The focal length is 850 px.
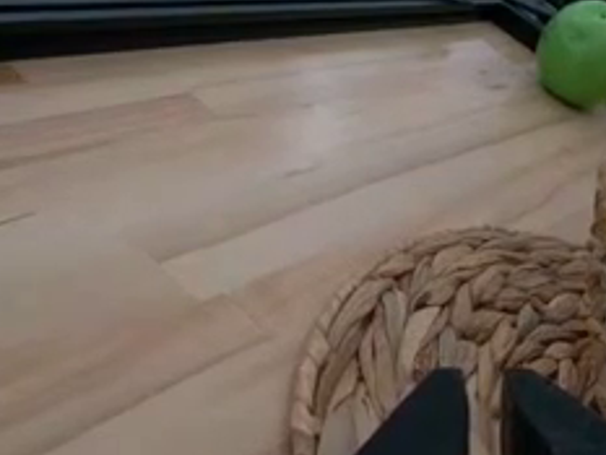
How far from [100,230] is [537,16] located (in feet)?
1.928

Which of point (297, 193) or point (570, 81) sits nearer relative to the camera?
point (297, 193)

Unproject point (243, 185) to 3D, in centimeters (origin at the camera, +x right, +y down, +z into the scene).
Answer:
(-2.5, -1.8, 38.7)

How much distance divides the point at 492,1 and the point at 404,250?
1.529ft

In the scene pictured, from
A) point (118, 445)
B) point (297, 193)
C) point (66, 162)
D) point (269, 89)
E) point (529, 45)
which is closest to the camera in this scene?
point (118, 445)

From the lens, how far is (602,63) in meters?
0.643

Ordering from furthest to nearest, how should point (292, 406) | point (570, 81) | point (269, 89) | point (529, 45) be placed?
point (529, 45) > point (570, 81) > point (269, 89) > point (292, 406)

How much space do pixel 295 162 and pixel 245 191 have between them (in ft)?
0.149

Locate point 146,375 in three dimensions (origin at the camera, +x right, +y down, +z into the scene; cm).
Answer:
(-4.9, 4.8, 27.7)

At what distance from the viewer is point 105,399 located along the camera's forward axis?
26.3cm

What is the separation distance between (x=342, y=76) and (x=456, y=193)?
11.6 centimetres

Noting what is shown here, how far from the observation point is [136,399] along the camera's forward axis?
0.268m

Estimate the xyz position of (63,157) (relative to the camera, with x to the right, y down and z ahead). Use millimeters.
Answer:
(-94, -28, 353)

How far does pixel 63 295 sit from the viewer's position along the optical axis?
0.291 meters

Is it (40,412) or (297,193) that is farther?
(297,193)

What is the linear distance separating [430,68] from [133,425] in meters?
0.415

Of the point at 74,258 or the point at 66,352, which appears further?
the point at 74,258

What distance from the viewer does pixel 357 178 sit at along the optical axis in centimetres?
43.6

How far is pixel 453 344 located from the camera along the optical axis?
336 millimetres

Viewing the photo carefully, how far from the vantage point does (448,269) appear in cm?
38.0

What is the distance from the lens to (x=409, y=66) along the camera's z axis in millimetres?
595

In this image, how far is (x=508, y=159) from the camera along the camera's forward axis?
533 mm

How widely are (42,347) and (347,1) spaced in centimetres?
42.0
